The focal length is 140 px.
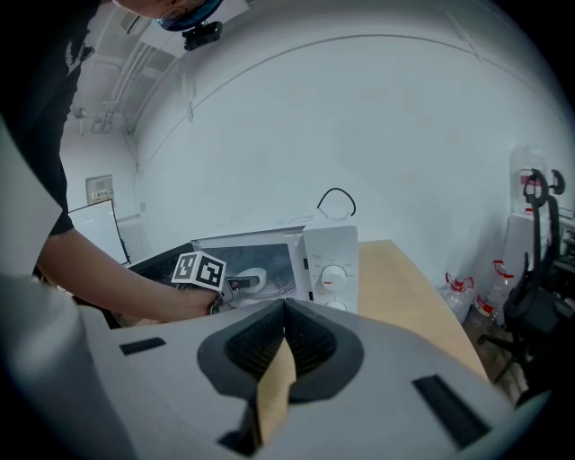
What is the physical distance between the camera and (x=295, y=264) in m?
0.25

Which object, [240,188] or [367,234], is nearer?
[367,234]

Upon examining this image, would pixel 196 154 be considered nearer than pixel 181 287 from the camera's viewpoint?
No

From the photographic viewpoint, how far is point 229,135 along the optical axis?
2.559 feet

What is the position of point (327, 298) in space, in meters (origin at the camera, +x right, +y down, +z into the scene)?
(0.068, 0.118, 0.215)

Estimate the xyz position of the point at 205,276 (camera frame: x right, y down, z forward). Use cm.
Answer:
(-15.2, 8.4, 22.1)

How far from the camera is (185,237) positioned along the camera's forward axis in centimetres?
121.2

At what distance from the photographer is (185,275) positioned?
20.6 centimetres

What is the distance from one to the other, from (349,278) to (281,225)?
153mm

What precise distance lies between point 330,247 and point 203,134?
1.26m

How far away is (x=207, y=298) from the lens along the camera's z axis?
22.5 cm

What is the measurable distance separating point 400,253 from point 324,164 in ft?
1.84

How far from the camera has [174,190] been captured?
1103mm

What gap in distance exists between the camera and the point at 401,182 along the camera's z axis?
1.825 ft

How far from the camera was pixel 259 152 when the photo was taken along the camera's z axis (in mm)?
752

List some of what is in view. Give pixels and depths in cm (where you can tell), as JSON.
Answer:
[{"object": "microwave", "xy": [332, 261], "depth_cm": 19.5}, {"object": "bowl", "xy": [260, 273]}]

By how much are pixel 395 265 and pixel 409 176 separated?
0.48 meters

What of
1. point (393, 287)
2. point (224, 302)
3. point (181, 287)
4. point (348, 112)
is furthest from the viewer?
point (348, 112)
